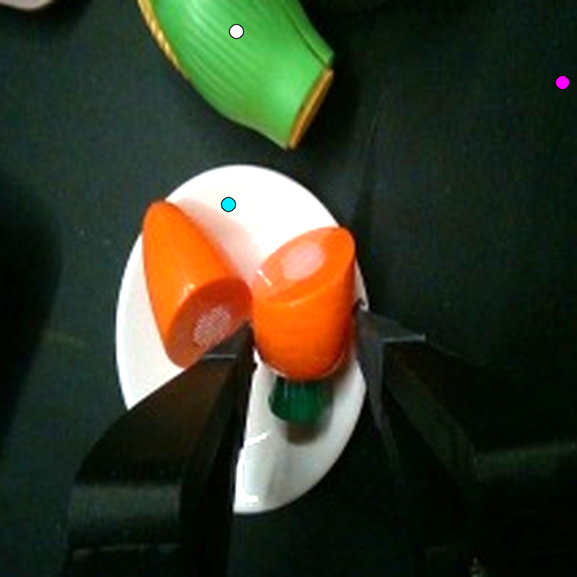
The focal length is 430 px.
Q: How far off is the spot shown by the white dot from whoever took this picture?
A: 13.7 centimeters
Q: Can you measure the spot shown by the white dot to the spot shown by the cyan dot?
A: 4.8 centimeters
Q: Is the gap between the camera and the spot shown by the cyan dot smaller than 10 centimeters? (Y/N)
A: N
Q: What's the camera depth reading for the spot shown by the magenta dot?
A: 15.7 centimeters
